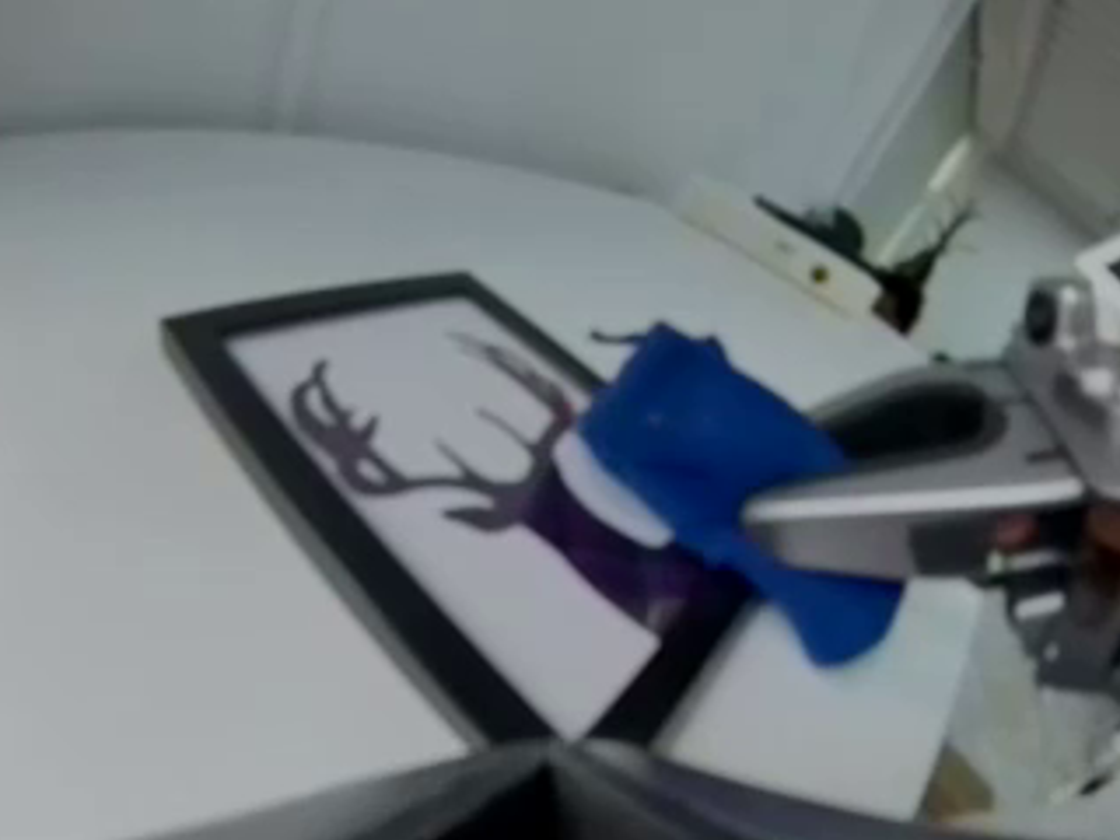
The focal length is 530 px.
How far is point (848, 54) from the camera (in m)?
0.904
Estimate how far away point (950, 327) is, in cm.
348.6
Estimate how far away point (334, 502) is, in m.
0.139
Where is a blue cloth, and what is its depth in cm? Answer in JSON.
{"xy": [687, 432], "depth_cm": 15.7}
